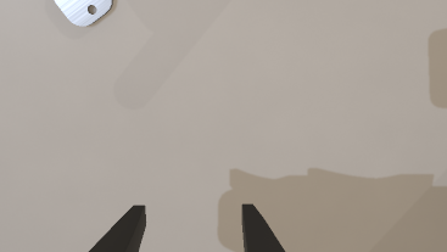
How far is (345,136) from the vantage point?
19.5 cm

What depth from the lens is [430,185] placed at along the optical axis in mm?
204

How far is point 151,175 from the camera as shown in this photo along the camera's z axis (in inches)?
7.87

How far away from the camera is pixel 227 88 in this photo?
0.188m

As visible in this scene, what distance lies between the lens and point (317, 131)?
19.4 cm

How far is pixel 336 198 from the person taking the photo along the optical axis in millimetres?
205

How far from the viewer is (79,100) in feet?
0.619

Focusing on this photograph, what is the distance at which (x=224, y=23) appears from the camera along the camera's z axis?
179 millimetres
